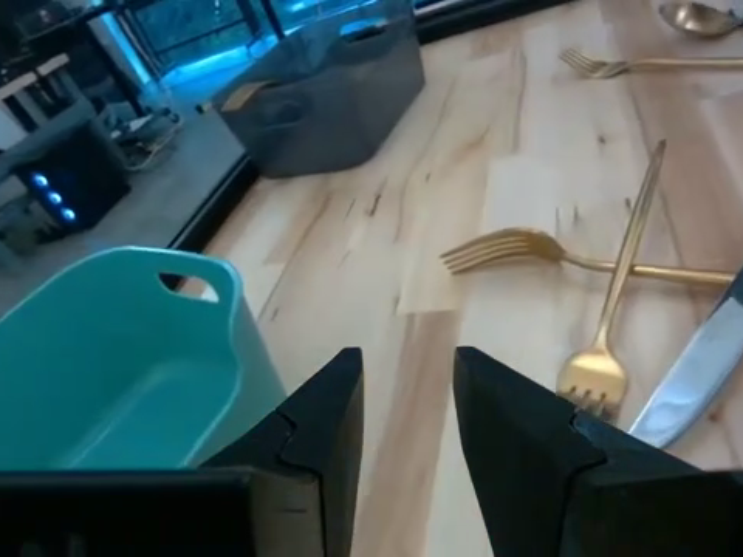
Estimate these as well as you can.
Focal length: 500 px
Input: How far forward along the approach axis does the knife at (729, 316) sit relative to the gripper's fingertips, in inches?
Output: 2.8 inches
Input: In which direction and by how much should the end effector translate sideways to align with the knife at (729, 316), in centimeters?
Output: 12.5 centimeters right
